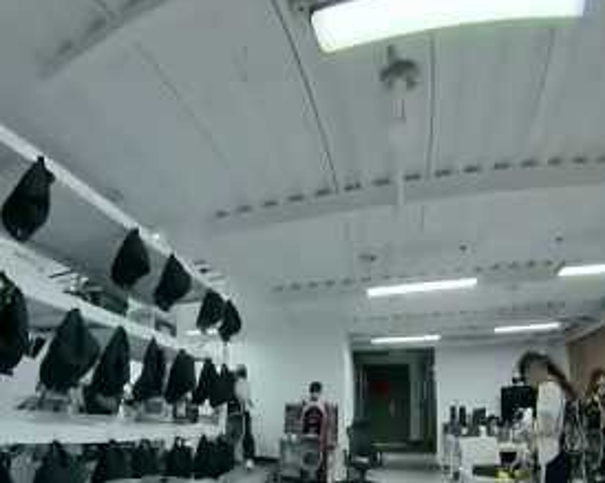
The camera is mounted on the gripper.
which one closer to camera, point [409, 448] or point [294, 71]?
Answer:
point [294, 71]
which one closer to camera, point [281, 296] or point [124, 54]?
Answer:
point [124, 54]
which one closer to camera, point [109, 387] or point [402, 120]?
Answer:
point [109, 387]
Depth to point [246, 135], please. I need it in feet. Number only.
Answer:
7.8
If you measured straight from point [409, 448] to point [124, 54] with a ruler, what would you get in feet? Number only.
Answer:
20.5
